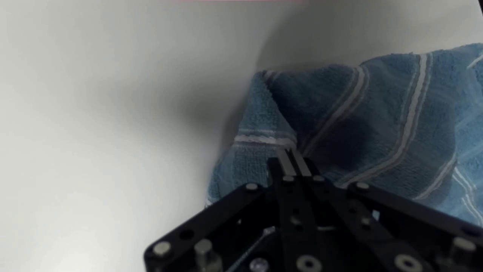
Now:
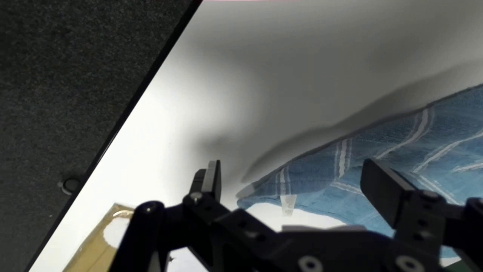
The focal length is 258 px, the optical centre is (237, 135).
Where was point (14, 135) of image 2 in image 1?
out of view
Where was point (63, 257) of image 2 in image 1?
out of view
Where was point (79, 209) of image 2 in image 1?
out of view
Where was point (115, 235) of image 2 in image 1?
out of view
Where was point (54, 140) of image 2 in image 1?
out of view
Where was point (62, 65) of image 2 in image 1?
out of view
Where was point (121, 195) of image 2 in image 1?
out of view
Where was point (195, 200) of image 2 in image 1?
on the gripper
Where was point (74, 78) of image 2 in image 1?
out of view
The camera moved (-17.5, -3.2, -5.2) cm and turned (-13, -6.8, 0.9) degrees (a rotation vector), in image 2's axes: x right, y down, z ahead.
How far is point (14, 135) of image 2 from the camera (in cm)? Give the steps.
Match in image 1: out of view, so can't triangulate
Depth by eye ≈ 92.6 cm
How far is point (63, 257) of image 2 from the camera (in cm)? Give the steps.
Match in image 1: out of view, so can't triangulate
Depth by eye ≈ 31.7 cm
